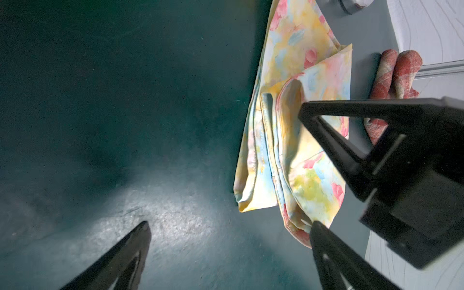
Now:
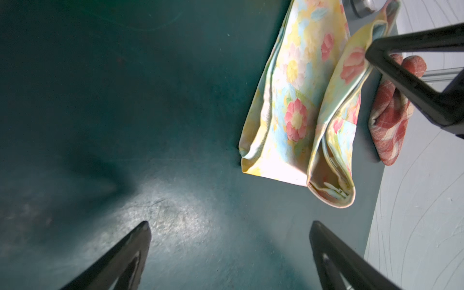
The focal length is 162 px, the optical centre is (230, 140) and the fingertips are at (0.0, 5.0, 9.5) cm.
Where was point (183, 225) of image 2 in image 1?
[161, 233]
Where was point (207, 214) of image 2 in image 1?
[187, 221]
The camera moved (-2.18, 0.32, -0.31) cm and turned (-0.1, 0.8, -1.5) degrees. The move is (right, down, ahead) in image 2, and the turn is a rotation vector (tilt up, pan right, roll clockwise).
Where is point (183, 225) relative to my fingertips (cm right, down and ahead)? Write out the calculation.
Match in image 1: (161, 233)
Lens distortion: small
Without the rotation = (161, 233) rotated by (0.1, -0.8, 1.5) degrees = (156, 231)
Disparity in x = 156 − 183 = -27 px
Pixels from centre = 156 − 230 = -74 px
Depth = (focal length × move right − pixels from centre × move ahead) / disparity = (162 × (-2.18) − (-74) × (-0.31)) / (-27) = (-353.16 − 22.94) / (-27) = -376.1 / (-27) = 13.9 cm
Right of the camera ≈ -4.0 cm
Down from the camera ≈ 6.8 cm
From the fingertips = (right, down, depth) − fingertips = (-4.0, 6.8, 13.9) − (0.0, 5.0, 9.5) = (-4.0, 1.8, 4.4) cm
If I closed now, would that point be between the fingertips? no
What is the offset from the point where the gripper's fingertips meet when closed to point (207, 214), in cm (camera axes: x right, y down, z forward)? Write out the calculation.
Match in image 1: (187, 221)
Lens distortion: small
Without the rotation = (187, 221) rotated by (0.1, -0.8, 1.5) degrees = (182, 220)
Disparity in x = 182 − 207 = -25 px
Pixels from centre = 182 − 230 = -48 px
Depth = (focal length × move right − pixels from centre × move ahead) / disparity = (162 × (-2.18) − (-48) × (-0.31)) / (-25) = (-353.16 − 14.88) / (-25) = -368.04 / (-25) = 14.7 cm
Right of the camera ≈ -2.1 cm
Down from the camera ≈ 6.3 cm
From the fingertips = (right, down, depth) − fingertips = (-2.1, 6.3, 14.7) − (0.0, 5.0, 9.5) = (-2.1, 1.3, 5.2) cm
If I closed now, would that point be between the fingertips? no
